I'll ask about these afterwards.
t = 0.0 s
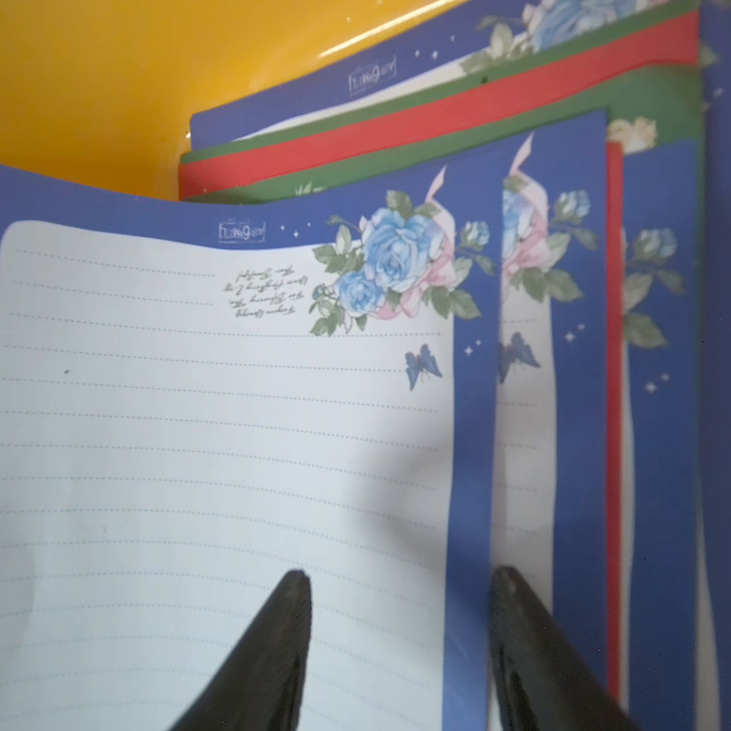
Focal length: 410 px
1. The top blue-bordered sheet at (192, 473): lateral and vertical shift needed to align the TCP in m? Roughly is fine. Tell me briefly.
You'd go 0.06 metres to the left and 0.01 metres up.
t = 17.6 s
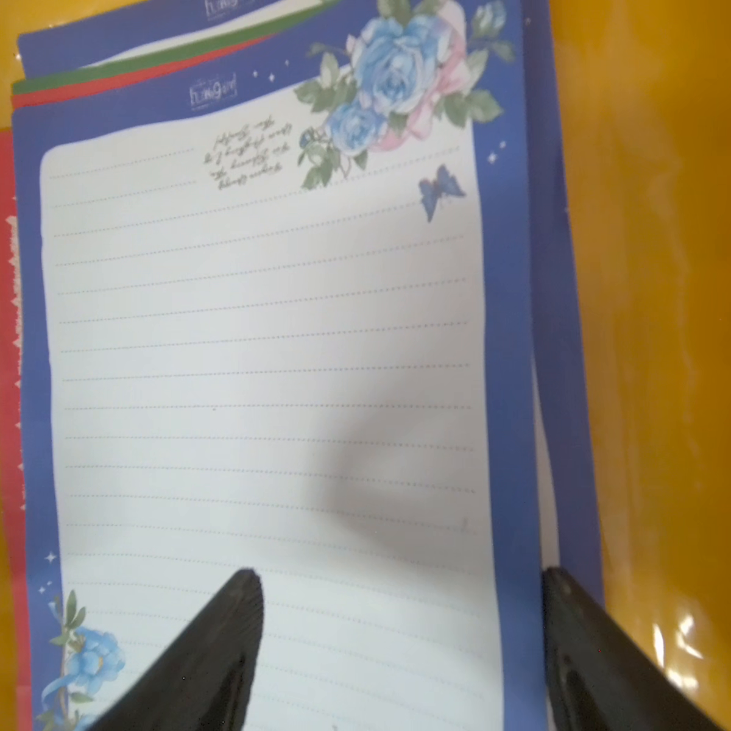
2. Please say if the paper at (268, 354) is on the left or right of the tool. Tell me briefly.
Left, I think.
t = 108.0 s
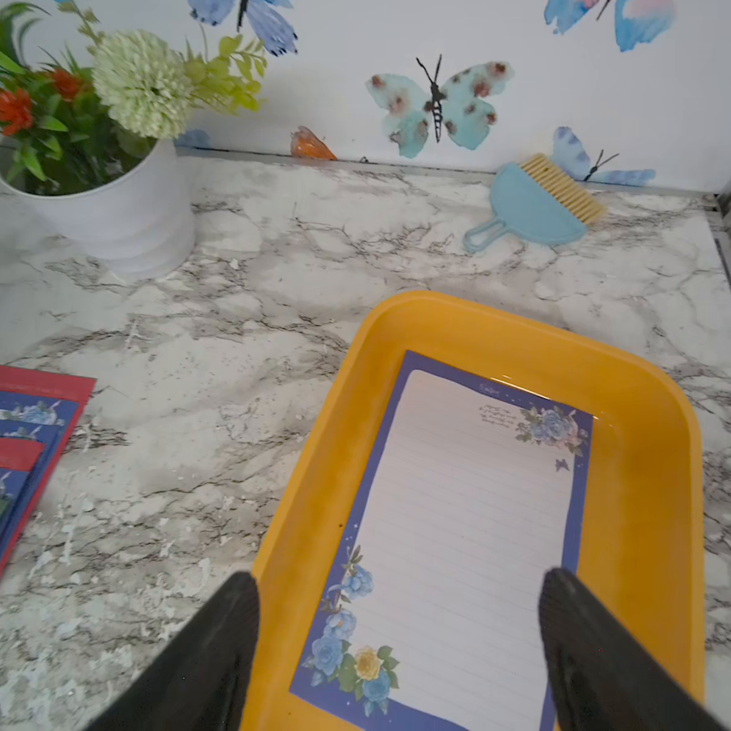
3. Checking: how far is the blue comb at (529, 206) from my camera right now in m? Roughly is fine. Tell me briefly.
Looks like 0.45 metres.
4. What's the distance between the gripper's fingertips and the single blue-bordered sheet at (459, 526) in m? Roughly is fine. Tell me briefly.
Around 0.23 metres, I'd say.
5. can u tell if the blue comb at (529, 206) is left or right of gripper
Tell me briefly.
For the blue comb at (529, 206), it's right.
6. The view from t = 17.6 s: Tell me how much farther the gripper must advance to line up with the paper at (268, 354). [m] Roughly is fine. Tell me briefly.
Close to 0.04 metres.
